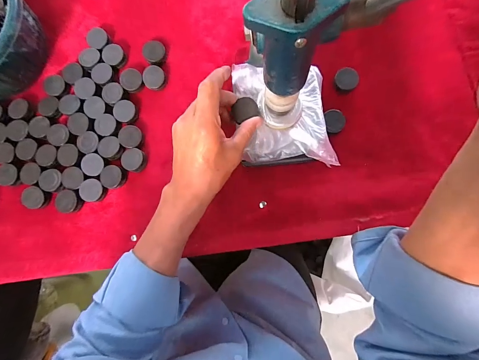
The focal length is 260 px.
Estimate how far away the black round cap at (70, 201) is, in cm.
36.9
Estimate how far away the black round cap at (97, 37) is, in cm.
39.8
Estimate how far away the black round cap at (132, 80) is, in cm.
38.5
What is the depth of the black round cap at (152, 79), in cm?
38.6
